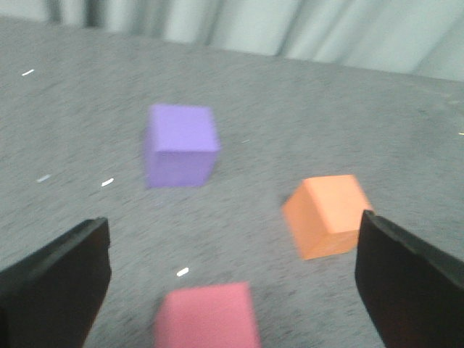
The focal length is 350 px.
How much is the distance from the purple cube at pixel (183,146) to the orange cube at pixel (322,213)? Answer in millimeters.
about 146 millimeters

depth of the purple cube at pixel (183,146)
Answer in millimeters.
about 334 millimeters

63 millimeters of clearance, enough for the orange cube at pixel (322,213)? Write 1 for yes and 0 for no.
0

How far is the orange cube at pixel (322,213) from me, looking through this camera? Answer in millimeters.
about 334 millimeters

